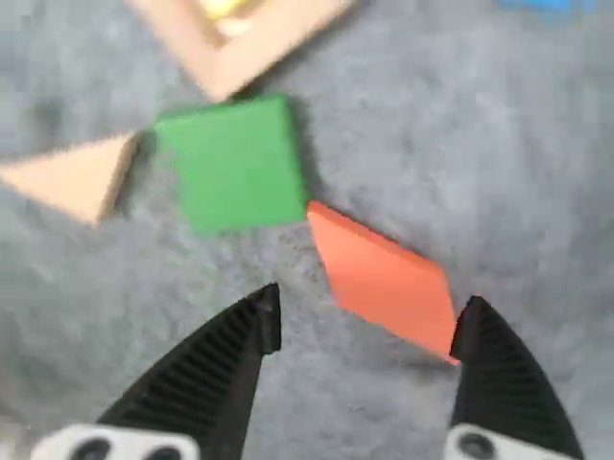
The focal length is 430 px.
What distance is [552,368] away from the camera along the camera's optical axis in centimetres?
16.6

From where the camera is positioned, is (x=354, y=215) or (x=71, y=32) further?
(x=354, y=215)

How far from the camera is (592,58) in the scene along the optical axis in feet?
0.368

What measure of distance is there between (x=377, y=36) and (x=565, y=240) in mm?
88

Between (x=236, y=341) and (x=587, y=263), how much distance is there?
117mm

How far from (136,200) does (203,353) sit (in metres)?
0.069

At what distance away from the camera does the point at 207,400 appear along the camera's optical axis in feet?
0.282

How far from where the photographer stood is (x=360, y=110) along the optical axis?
0.124 metres

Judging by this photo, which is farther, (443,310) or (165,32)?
(443,310)

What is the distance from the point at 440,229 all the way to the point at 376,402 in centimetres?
8.2

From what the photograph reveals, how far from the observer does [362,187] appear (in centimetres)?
13.6

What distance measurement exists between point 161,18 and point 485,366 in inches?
4.29

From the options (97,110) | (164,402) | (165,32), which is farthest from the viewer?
(97,110)

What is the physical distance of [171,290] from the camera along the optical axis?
6.35 inches

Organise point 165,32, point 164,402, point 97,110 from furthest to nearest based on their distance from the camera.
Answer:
point 97,110 > point 165,32 > point 164,402

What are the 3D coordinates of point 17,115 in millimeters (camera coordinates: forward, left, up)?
(128, 83, 32)

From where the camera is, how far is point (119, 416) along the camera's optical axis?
7.9cm

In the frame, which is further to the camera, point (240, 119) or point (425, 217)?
point (425, 217)

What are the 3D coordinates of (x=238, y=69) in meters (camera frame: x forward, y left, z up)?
(0.111, 0.016, 0.039)

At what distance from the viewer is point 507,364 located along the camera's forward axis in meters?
0.095

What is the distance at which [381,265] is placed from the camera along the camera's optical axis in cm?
13.8

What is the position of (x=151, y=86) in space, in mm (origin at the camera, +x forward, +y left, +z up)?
(123, 42, 39)

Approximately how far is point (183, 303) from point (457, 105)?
0.115 m
